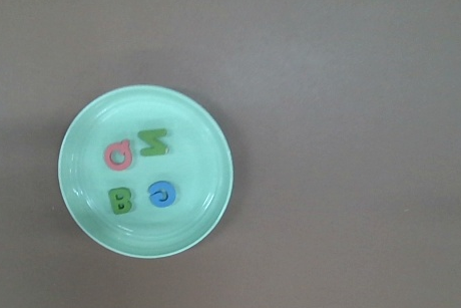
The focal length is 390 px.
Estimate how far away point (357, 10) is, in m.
0.413
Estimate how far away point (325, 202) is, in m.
0.467
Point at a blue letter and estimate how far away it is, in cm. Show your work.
Pixel: (162, 194)
Opposite edges: (149, 194), (175, 194)
Apparent size = 175 - 149 = 26 px
Physical size: about 3.1 cm
Distance = focal length * physical size / apparent size = 390 * 3.1 / 26 = 46.5 cm
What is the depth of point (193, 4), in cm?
41.6
